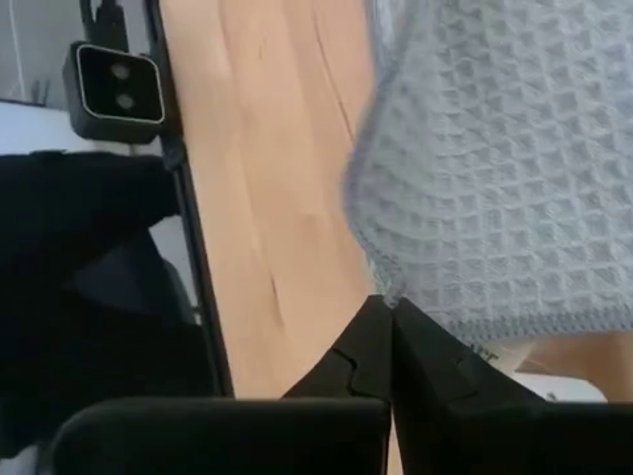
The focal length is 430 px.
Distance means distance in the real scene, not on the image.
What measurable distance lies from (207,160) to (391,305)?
0.185 m

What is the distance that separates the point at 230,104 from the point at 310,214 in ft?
0.276

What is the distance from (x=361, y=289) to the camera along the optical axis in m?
0.177

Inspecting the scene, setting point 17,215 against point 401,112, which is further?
point 17,215

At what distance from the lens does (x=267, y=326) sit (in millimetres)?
225

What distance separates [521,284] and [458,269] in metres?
0.020

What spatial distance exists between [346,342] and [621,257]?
84 mm

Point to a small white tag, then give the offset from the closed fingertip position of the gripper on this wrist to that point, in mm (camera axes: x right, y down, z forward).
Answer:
(555, 388), offset (52, 27, 14)

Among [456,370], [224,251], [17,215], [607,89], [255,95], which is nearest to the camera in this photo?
[456,370]

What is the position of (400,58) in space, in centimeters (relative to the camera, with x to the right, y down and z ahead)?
(3.0, -6.4, 15.0)

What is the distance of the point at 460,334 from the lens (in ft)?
0.442

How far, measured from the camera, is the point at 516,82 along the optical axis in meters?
0.125

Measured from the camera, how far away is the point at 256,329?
0.231m

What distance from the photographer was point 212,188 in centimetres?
25.1

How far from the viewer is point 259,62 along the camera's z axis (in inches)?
8.45

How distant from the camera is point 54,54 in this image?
2.621 m

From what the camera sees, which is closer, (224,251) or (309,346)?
(309,346)

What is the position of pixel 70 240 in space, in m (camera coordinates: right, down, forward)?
(-0.412, 0.006, 0.753)
